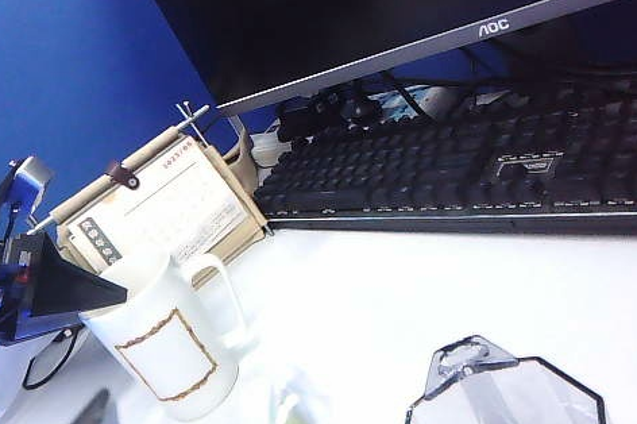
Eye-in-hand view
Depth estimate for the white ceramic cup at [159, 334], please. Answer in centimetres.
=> Roughly 45.7 cm.
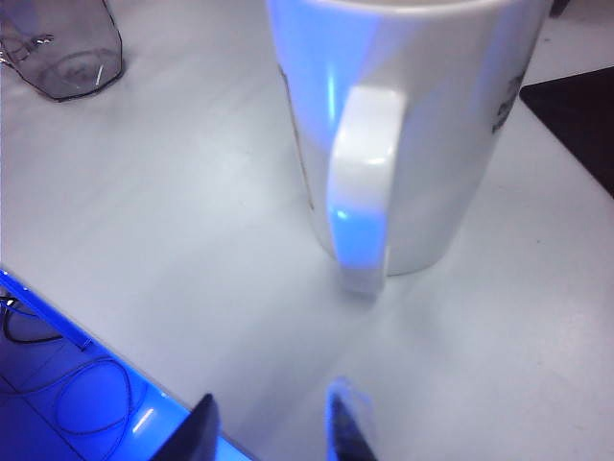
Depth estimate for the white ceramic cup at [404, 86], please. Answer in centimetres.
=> Roughly 10.3 cm.
